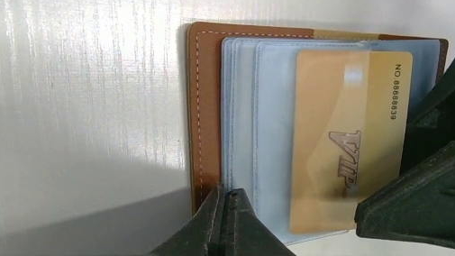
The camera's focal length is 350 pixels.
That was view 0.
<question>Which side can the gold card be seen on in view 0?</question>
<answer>Right</answer>
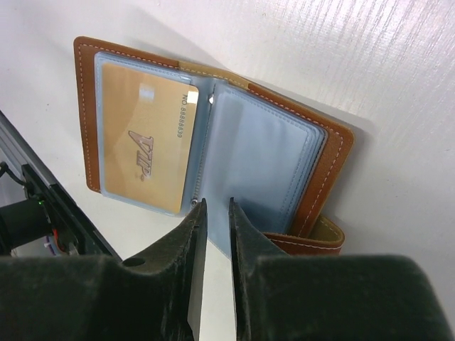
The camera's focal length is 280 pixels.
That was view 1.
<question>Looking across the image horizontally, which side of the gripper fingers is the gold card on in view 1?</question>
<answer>Left</answer>
